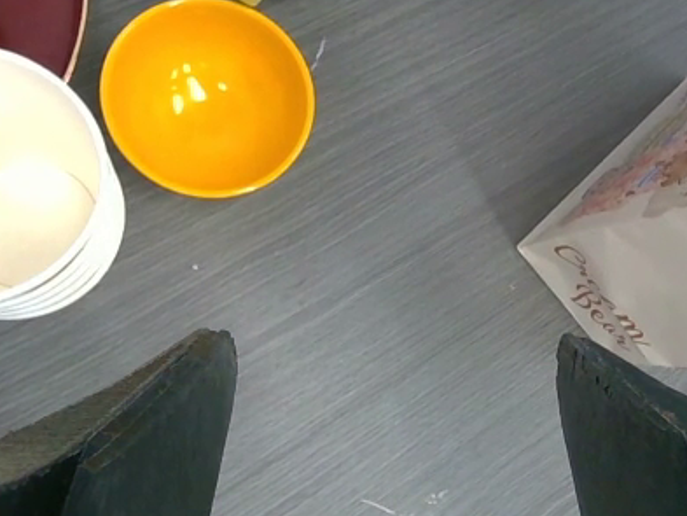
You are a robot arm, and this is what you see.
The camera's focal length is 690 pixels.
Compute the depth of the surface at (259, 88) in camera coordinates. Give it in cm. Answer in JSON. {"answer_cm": 41}
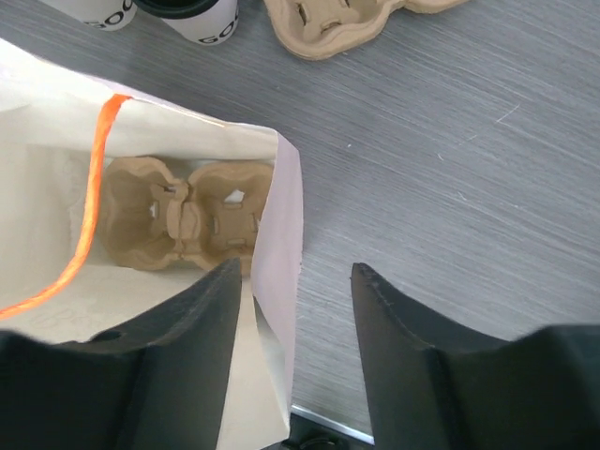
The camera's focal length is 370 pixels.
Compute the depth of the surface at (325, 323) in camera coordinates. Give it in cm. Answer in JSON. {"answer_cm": 41}
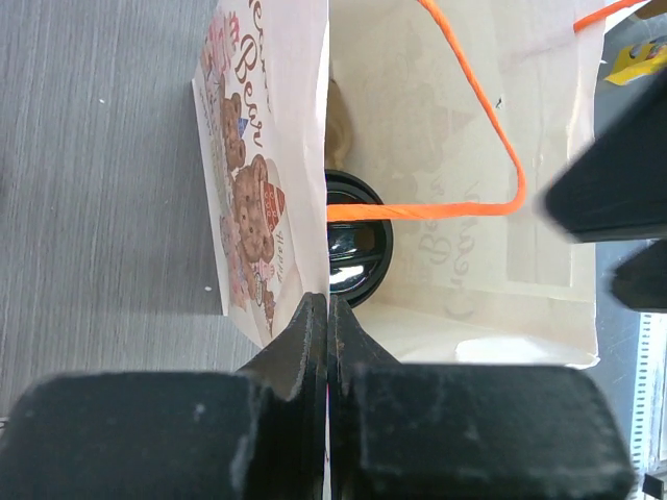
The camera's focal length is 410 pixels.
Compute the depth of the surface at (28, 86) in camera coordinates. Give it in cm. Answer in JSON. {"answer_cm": 30}
